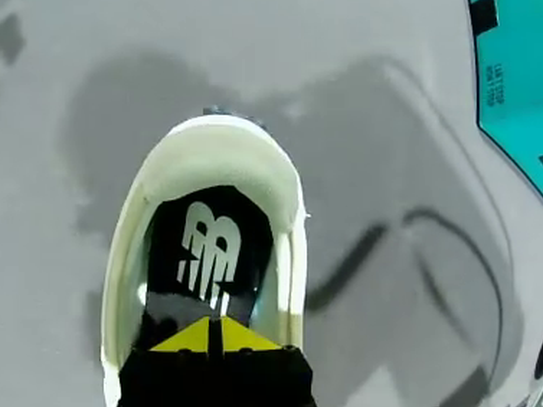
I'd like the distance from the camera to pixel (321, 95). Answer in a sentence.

The camera sees pixel (321, 95) at a depth of 21.1 cm.

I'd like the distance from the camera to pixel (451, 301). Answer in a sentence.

The camera sees pixel (451, 301) at a depth of 25.1 cm.

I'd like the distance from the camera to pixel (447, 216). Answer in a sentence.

The camera sees pixel (447, 216) at a depth of 24.5 cm.

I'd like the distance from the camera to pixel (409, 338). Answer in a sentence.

The camera sees pixel (409, 338) at a depth of 23.8 cm.

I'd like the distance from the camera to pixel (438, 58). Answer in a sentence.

The camera sees pixel (438, 58) at a depth of 24.6 cm.

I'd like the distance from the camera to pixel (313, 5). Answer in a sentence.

The camera sees pixel (313, 5) at a depth of 21.1 cm.

